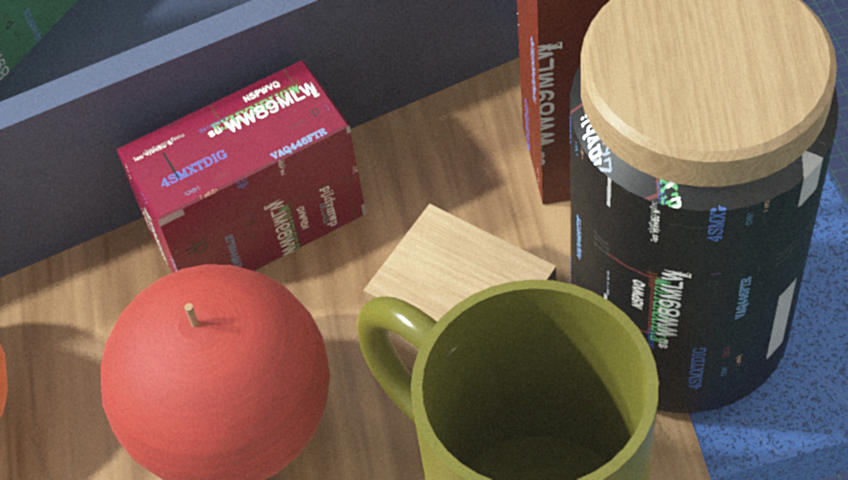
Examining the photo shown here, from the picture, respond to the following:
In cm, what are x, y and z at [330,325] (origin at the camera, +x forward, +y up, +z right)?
(55.4, -3.0, -3.3)

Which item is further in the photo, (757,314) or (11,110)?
(11,110)

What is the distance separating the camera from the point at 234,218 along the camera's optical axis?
54.0 cm

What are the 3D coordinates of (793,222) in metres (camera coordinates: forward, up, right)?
(0.440, 0.005, 0.104)

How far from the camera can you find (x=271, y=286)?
498mm

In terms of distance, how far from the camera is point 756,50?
0.424 metres

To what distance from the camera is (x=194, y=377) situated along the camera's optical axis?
47.2 cm

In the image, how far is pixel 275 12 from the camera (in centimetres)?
53.8

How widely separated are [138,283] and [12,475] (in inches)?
3.26

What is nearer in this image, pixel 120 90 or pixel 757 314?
pixel 757 314

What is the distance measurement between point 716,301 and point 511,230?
12.5 centimetres

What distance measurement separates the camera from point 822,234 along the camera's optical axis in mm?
560

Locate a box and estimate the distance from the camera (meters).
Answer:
[247,175], 0.526 meters

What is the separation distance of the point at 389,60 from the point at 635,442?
21.7cm

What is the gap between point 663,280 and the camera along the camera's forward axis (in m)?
0.453

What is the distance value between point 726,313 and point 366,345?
0.110 m

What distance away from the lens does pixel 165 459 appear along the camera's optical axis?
0.482 m

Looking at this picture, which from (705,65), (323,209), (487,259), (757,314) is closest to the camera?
(705,65)
